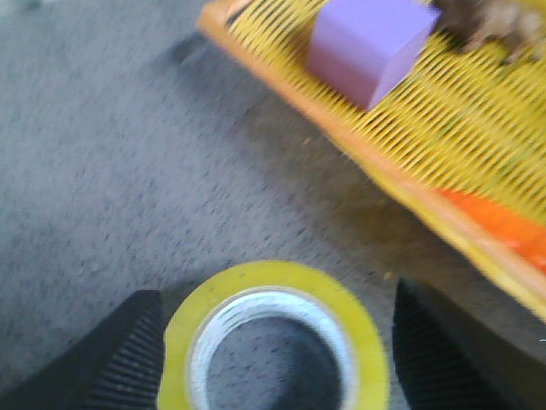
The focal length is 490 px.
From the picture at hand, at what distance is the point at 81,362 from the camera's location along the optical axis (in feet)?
0.278

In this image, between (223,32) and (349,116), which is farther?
(349,116)

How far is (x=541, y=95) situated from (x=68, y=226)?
1.172 feet

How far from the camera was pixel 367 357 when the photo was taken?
24.8cm

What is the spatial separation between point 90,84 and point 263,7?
15.0 cm

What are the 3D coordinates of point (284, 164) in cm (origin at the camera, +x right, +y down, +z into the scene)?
(0.9, -2.9, 34.9)

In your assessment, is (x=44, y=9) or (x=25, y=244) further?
(x=44, y=9)

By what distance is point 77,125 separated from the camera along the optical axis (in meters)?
0.377

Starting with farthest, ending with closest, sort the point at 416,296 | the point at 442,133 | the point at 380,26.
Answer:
1. the point at 442,133
2. the point at 380,26
3. the point at 416,296

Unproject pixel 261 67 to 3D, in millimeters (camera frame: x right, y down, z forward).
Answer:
(-8, -88, 312)

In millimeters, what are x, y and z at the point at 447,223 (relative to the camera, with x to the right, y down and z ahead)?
(90, 10, 251)

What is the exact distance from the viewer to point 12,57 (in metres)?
0.413

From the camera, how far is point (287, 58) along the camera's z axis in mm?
390

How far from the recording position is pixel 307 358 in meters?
0.292

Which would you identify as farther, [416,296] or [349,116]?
[349,116]

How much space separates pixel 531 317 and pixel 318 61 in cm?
22.6

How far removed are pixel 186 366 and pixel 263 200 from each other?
0.420 ft

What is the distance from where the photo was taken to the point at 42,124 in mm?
379

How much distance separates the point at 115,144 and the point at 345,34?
185mm

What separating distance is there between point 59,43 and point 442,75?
12.50 inches

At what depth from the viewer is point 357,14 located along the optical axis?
328 millimetres

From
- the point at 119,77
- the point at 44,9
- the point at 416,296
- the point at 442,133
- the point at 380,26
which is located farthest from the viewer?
the point at 44,9

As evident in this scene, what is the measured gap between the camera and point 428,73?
15.12 inches
